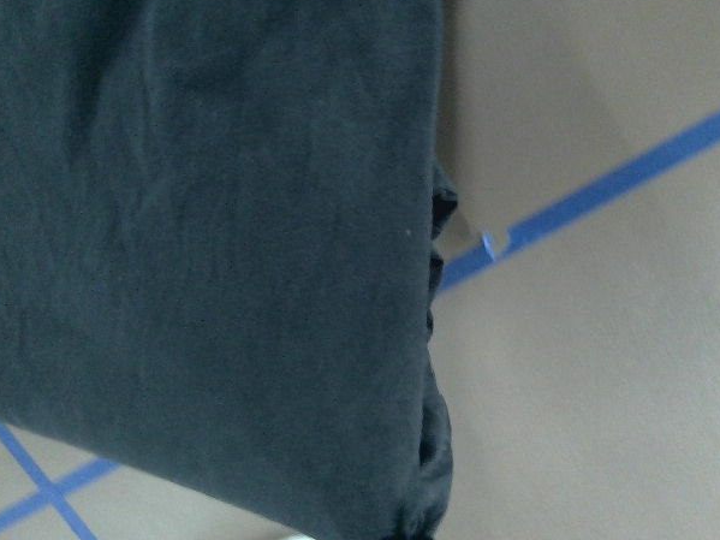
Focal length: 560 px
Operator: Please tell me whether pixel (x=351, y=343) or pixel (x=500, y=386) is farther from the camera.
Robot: pixel (x=500, y=386)
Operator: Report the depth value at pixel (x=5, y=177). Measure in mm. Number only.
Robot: 237
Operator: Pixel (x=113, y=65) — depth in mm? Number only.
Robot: 218
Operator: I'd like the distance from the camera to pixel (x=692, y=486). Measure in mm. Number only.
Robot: 226
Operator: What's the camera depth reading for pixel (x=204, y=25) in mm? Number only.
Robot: 206
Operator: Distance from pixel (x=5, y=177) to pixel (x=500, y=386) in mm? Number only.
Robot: 228
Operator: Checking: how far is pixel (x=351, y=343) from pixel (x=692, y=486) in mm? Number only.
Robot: 155
